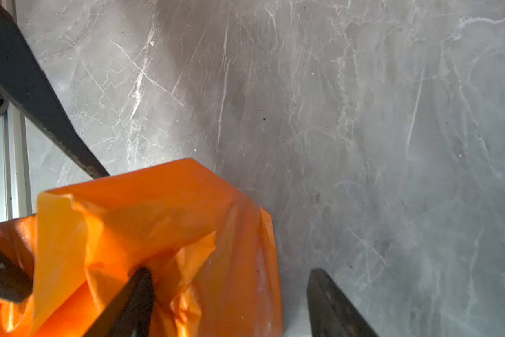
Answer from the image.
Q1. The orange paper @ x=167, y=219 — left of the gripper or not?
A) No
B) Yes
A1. B

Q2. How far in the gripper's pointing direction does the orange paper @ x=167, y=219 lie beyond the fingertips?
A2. 1.1 centimetres

